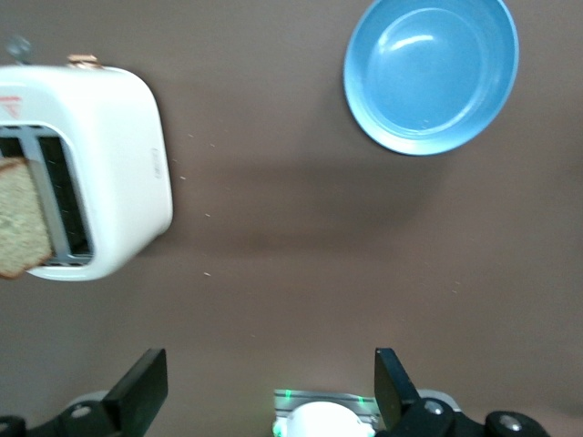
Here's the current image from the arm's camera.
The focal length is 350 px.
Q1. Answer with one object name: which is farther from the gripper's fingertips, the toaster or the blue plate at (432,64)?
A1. The blue plate

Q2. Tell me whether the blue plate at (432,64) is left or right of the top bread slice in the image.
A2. Right

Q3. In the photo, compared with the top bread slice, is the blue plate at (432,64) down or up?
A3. Up

